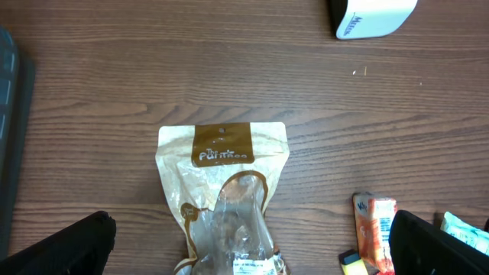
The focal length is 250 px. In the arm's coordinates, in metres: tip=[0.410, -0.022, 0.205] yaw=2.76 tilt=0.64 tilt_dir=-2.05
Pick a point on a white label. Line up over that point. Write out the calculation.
White label: at (248, 263)
Going straight down, the gripper lands at: (231, 198)
Error right in the picture ≈ 0.020 m
Error up in the picture ≈ -0.068 m
Picture right, in the arm's axes = (cos(yaw), sin(yaw)) = (cos(2.76), sin(2.76)) = (-0.928, 0.372)
Picture up, in the arm's axes = (-sin(yaw), cos(yaw)) = (-0.372, -0.928)
Move = error right × picture right + error up × picture up = 0.020 × (-0.928, 0.372) + (-0.068) × (-0.372, -0.928) = (0.007, 0.071) m
New position = tip + move = (0.410, -0.022) + (0.007, 0.071) = (0.417, 0.049) m
Length of the move = √(0.007² + 0.071²) = 0.071 m
Lined up already (within 0.02 m)? 0.071 ≥ 0.02, so no
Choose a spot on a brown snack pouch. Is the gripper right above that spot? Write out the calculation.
Brown snack pouch: at (221, 160)
Going straight down, the gripper lands at: (231, 198)
Error right in the picture ≈ -0.011 m
Error up in the picture ≈ 0.041 m
Picture right, in the arm's axes = (cos(yaw), sin(yaw)) = (cos(2.76), sin(2.76)) = (-0.928, 0.372)
Picture up, in the arm's axes = (-sin(yaw), cos(yaw)) = (-0.372, -0.928)
Move = error right × picture right + error up × picture up = -0.011 × (-0.928, 0.372) + 0.041 × (-0.372, -0.928) = (-0.005, -0.042) m
New position = tip + move = (0.410, -0.022) + (-0.005, -0.042) = (0.405, -0.064) m
Length of the move = √((-0.005)² + (-0.042)²) = 0.042 m
Lined up (within 0.02 m)? 0.042 ≥ 0.02, so no
